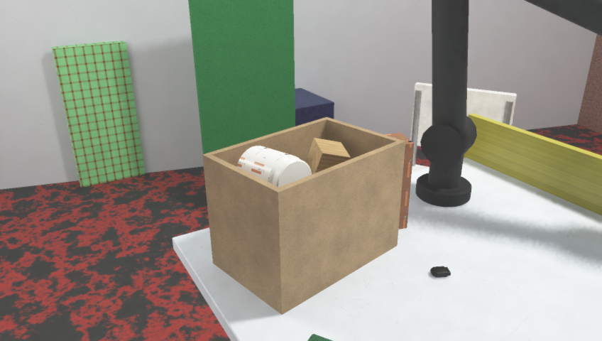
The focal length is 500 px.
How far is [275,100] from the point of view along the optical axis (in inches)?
110.71

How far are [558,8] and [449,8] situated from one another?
0.644 ft

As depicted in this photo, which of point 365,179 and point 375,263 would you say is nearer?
point 365,179

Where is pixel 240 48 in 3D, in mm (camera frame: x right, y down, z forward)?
(-315, -632, 2602)

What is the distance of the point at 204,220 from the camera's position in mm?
2832

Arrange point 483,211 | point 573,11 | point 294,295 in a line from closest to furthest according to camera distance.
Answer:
point 294,295, point 573,11, point 483,211

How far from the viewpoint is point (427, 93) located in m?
2.204

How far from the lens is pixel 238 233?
2.752 ft

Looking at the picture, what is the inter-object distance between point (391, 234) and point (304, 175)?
0.836 ft

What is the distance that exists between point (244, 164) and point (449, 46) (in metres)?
0.506

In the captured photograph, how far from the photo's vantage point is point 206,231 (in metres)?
1.048

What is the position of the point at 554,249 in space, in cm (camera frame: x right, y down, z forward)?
(49.4, 15.3, 97.6)

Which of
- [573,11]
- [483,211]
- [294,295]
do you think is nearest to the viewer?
[294,295]

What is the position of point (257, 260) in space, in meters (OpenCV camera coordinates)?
(-0.071, 0.146, 0.817)

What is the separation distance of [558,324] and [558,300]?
6.5cm

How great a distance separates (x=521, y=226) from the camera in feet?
3.457

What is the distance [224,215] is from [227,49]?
186.6 cm

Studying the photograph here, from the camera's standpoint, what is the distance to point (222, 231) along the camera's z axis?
878 millimetres

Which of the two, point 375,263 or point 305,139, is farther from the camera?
point 305,139

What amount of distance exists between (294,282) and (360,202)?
0.583 ft

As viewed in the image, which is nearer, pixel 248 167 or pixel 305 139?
pixel 248 167

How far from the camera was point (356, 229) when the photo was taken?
880mm

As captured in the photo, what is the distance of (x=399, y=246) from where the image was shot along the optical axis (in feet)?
3.242
